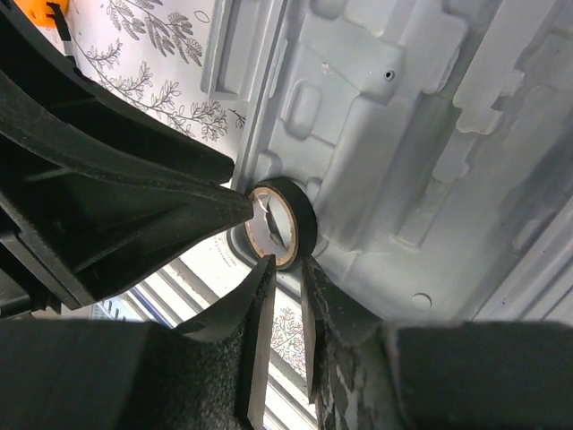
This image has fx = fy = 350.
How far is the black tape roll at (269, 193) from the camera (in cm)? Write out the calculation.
Real size ≈ 3.9 cm
Opposite edges: (259, 183), (298, 260)
Size in pixels = √((298 − 259)² + (260 − 183)²) = 86 px
Distance from the camera = focal length × real size / size in pixels = 350 × 3.9 / 86 = 15.9 cm
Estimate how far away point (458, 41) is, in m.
0.11
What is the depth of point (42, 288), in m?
0.13
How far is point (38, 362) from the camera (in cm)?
3.2
